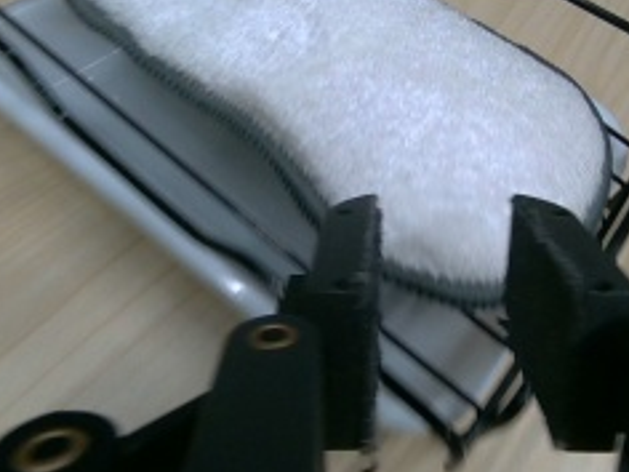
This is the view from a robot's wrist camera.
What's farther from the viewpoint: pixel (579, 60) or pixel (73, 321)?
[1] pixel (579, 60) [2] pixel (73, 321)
1
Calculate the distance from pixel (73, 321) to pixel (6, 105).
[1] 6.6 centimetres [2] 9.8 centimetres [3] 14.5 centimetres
1
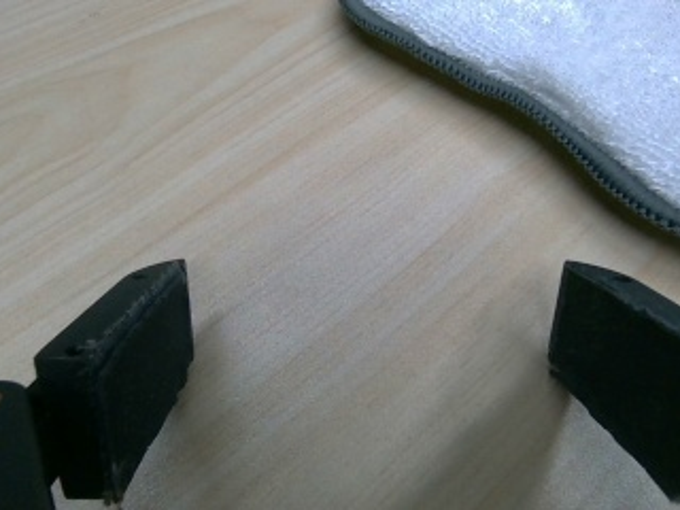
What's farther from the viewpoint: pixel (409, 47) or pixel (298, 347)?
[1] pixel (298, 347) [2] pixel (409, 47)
2
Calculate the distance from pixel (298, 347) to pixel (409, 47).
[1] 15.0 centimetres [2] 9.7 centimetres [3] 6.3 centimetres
2
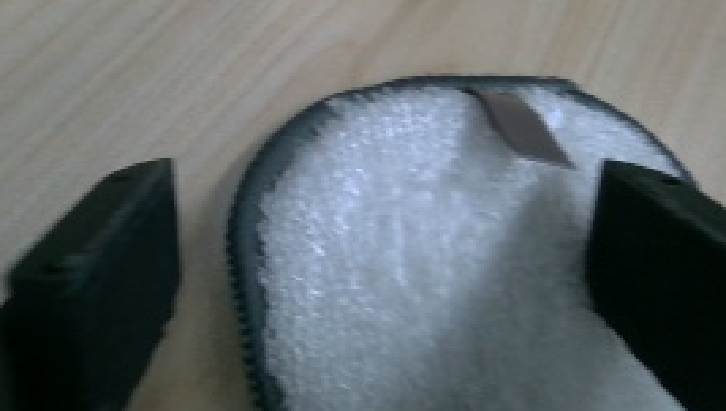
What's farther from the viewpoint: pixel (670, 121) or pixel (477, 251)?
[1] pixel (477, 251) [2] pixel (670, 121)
2
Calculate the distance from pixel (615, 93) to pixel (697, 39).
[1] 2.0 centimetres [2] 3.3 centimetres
2
